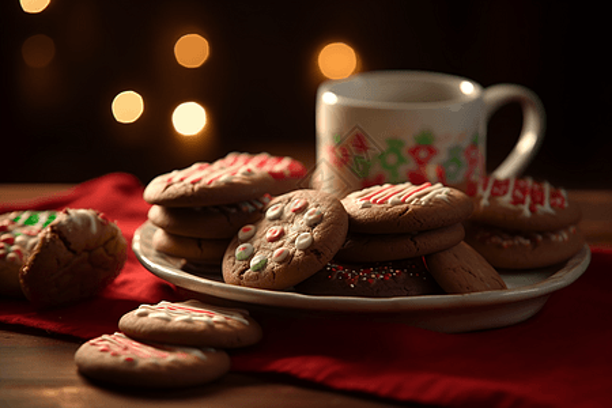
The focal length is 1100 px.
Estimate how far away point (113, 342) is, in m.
0.48
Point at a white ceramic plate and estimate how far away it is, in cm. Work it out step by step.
Position in the image: (377, 308)
Opposite edges: (136, 255), (569, 283)
Apparent span = sqrt((569 - 136)**2 + (283 - 255)**2) = 434 px
True span ~ 19.7 cm
Depth = focal length * true span / apparent span = 1100 * 19.7 / 434 = 49.9 cm
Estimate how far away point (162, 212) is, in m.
0.57
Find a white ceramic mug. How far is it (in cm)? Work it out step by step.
Position in the image: (415, 131)
Opposite edges: (317, 133), (543, 123)
Apparent span = sqrt((543 - 317)**2 + (133 - 123)**2) = 226 px
True span ~ 13.0 cm
Depth = focal length * true span / apparent span = 1100 * 13.0 / 226 = 63.3 cm
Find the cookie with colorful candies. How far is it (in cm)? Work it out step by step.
Position in the image: (287, 241)
Opposite edges: (225, 280), (343, 207)
Apparent span = sqrt((343 - 225)**2 + (280 - 207)**2) = 139 px
True span ~ 6.5 cm
Depth = focal length * true span / apparent span = 1100 * 6.5 / 139 = 51.4 cm
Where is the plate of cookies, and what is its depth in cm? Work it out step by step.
Position in the image: (361, 244)
Opposite edges: (136, 231), (589, 260)
Apparent span = sqrt((589 - 136)**2 + (260 - 231)**2) = 454 px
True span ~ 21.5 cm
Depth = focal length * true span / apparent span = 1100 * 21.5 / 454 = 52.1 cm
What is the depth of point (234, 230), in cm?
55.1
